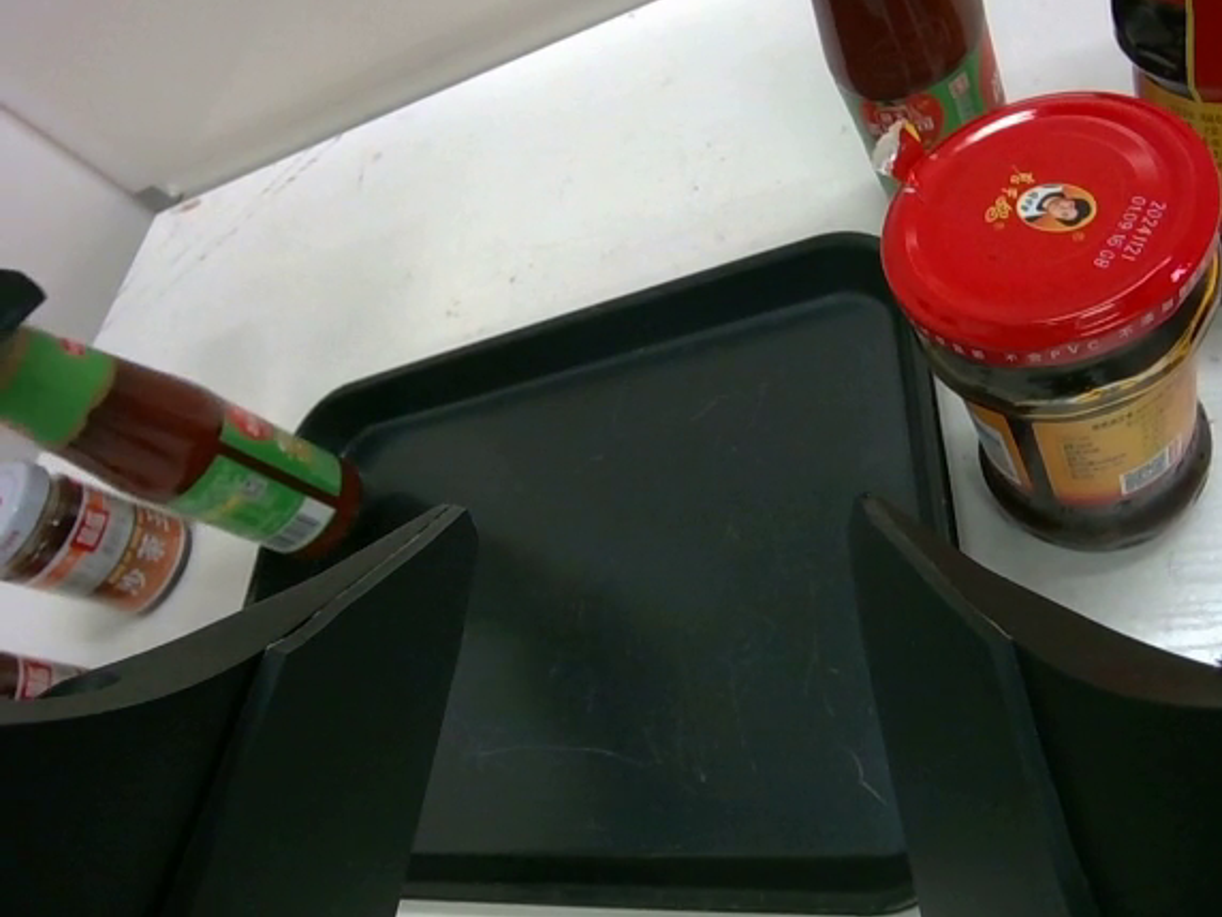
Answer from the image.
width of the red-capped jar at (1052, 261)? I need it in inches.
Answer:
about 2.4 inches
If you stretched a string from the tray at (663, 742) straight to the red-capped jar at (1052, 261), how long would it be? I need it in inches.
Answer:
about 8.5 inches
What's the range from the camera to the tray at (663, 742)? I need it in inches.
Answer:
about 11.8 inches
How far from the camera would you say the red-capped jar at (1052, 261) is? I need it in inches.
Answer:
about 6.5 inches
